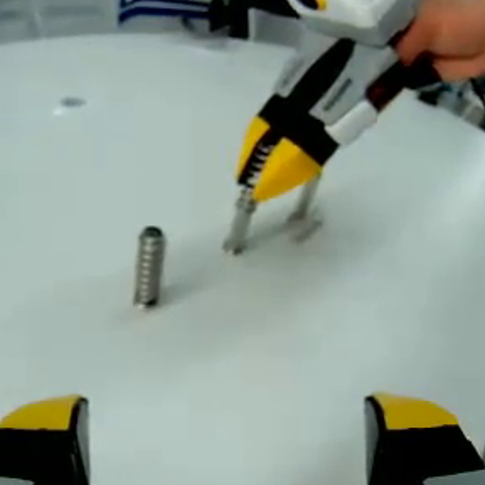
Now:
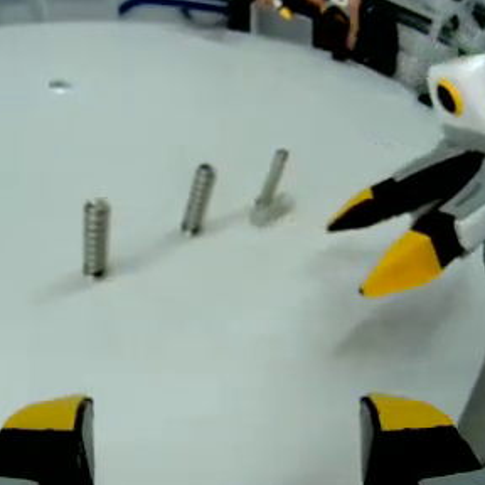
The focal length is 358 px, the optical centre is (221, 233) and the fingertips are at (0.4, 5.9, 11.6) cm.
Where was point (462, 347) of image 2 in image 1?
out of view
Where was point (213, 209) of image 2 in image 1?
[253, 226]
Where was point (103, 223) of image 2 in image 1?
[159, 253]
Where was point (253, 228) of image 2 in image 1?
[293, 243]
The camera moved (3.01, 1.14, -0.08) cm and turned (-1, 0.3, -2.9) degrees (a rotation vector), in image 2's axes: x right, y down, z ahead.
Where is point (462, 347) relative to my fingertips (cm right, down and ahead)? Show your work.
Match in image 1: out of view, so can't triangulate
Depth: about 24.8 cm
Right of the camera: about 20.9 cm
Down from the camera: about 9.9 cm
Offset = (right, down, depth) - fingertips = (20.9, 9.9, 24.8) - (0.4, 5.9, 11.6) = (20.5, 4.0, 13.2) cm
Would closing now pinch that exact spot? no
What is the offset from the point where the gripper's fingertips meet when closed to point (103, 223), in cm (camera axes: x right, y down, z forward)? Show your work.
Match in image 1: (159, 253)
Lens distortion: too large to triangulate
Depth: about 19.3 cm
Right of the camera: about -6.6 cm
Down from the camera: about -0.6 cm
Offset = (right, down, depth) - fingertips = (-6.6, -0.6, 19.3) - (0.4, 5.9, 11.6) = (-7.0, -6.5, 7.7) cm
Would closing now pinch that exact spot? no
